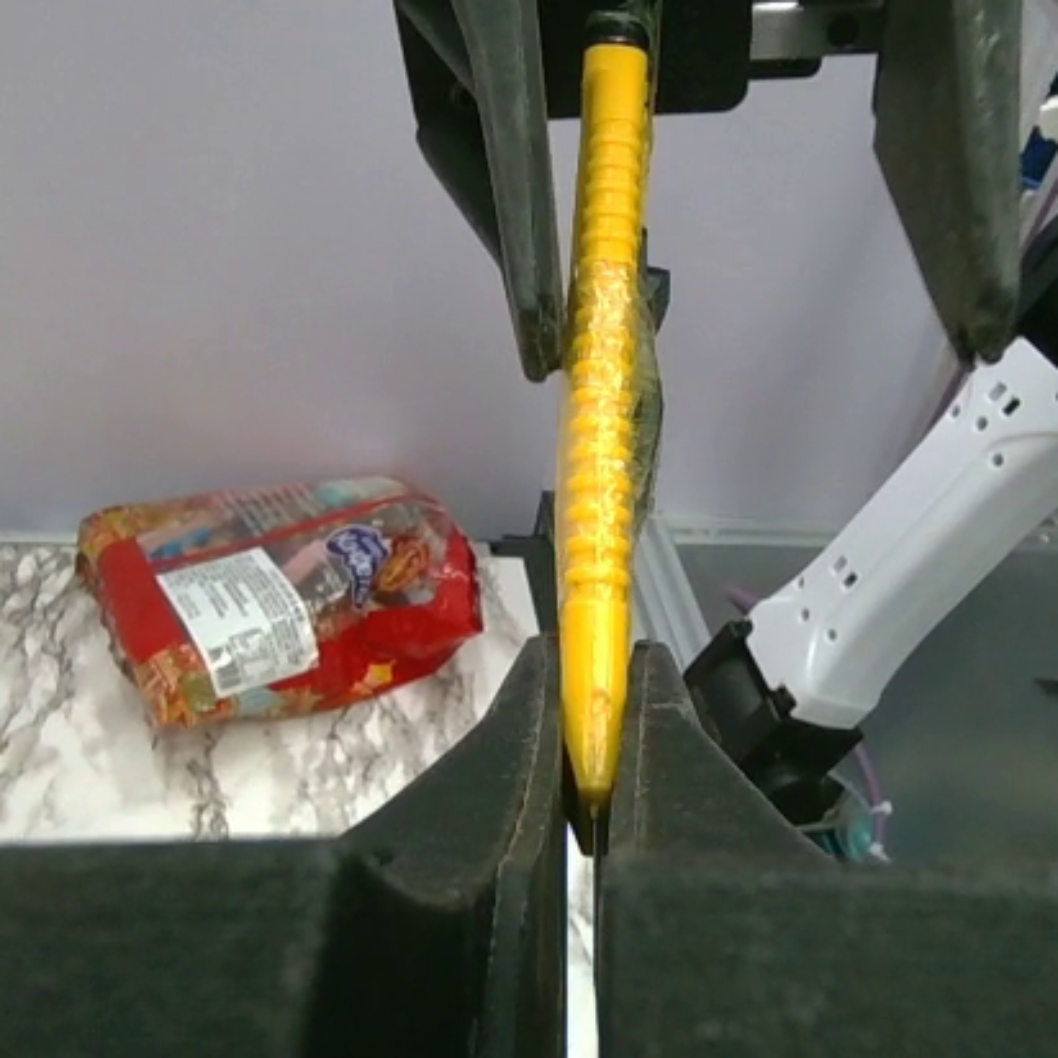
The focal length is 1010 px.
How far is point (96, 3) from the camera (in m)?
0.501
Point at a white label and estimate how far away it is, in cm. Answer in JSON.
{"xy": [237, 602], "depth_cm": 55.2}
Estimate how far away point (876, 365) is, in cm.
79.6
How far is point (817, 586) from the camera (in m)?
0.483
